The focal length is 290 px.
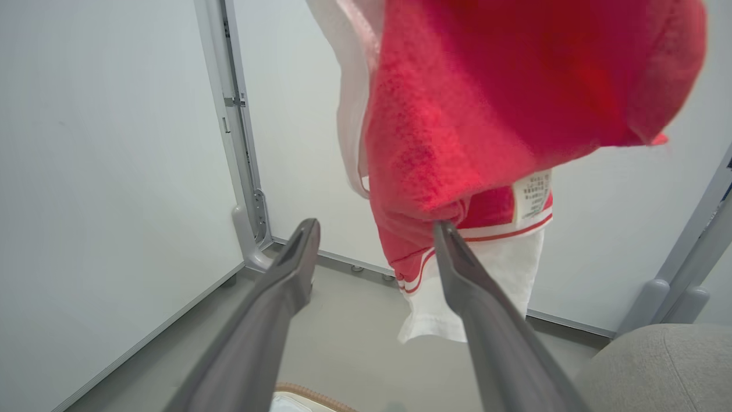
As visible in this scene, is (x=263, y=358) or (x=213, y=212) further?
(x=213, y=212)

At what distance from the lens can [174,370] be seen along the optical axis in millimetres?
606

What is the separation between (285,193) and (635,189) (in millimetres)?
787

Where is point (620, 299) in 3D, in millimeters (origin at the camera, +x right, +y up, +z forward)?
(536, -197, 582)

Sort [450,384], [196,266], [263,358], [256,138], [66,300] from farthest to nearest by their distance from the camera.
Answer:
[256,138] > [196,266] > [450,384] > [66,300] > [263,358]

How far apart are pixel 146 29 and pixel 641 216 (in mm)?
937

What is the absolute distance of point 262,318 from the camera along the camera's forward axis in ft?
0.229

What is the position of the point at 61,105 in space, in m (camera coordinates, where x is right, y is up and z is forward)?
(-0.438, 0.144, 0.386)

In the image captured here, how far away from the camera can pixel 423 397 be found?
56.8 cm

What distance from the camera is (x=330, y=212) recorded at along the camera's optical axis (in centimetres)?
78.8

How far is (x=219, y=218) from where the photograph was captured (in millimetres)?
694

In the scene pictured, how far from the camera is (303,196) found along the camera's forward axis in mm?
801

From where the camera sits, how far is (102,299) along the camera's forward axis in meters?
0.488

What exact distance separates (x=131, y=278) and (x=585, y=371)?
2.556 ft

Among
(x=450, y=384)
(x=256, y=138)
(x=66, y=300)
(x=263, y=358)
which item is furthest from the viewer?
(x=256, y=138)

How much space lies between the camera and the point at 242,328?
66mm

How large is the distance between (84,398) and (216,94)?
68.4 cm

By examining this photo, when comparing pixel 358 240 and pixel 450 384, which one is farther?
pixel 358 240

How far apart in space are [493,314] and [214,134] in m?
0.698

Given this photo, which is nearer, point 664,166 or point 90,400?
point 664,166

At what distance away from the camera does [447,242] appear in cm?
9.4

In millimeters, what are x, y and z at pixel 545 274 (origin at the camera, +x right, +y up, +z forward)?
(395, -152, 623)

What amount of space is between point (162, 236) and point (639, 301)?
0.983 metres
